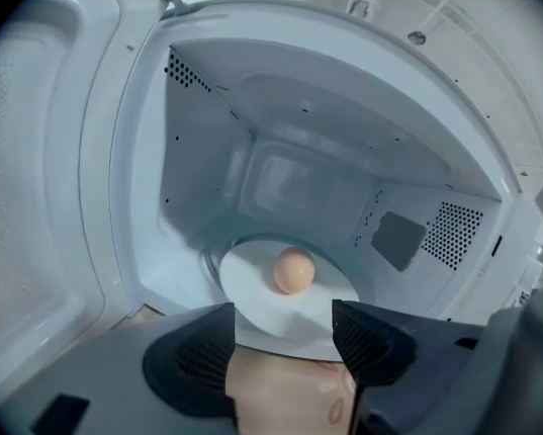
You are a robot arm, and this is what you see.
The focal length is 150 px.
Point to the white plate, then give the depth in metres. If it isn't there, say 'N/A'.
<260, 313>, 0.124 metres
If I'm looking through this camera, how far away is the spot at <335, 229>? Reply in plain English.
Close to 0.332 metres.
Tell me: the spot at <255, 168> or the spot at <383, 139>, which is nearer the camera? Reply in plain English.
Pretty sure it's the spot at <383, 139>.
